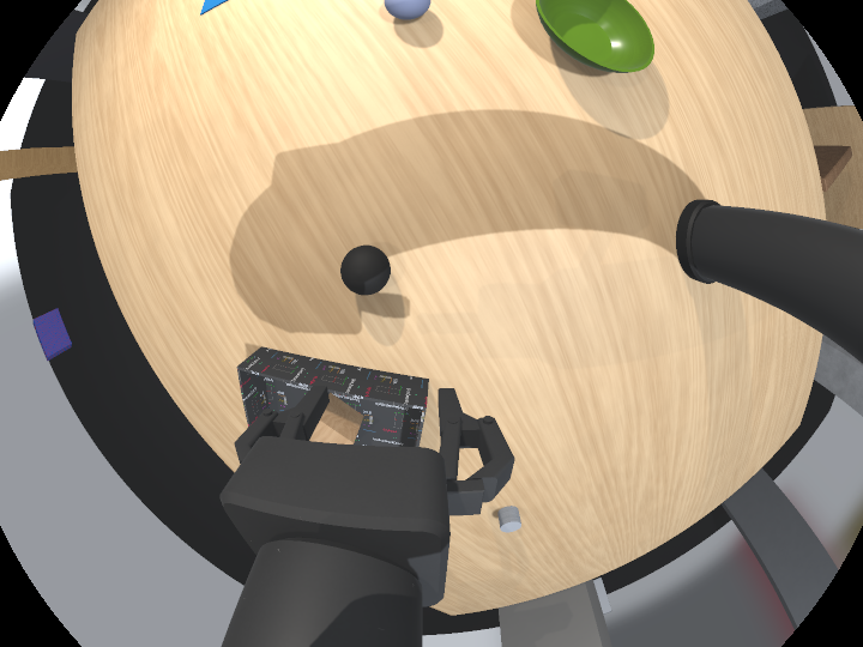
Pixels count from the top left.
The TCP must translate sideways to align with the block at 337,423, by 6.1 cm left.
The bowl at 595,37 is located 35.9 cm from the end effector's fingertips.
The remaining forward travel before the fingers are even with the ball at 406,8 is 7.7 cm.
